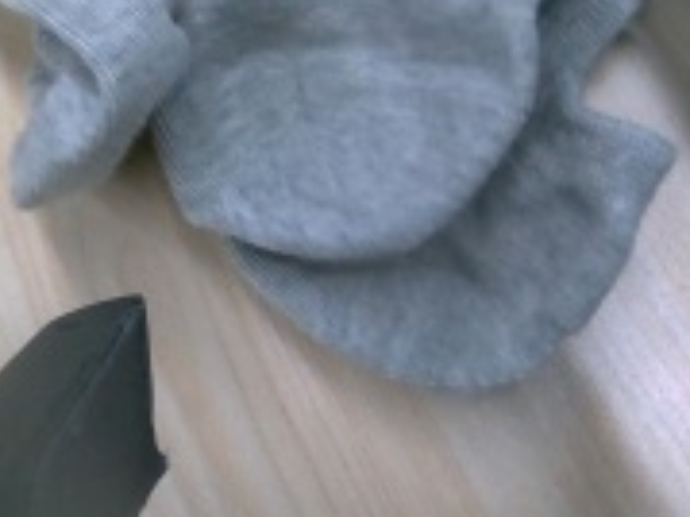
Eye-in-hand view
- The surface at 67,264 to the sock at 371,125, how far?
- The real-world distance between the surface at 67,264 and the sock at 371,125 is approximately 67 mm.
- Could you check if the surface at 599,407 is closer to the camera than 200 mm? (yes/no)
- yes
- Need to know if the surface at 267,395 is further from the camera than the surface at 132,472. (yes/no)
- yes
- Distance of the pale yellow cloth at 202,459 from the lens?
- I don't see the pale yellow cloth anywhere in the frame.
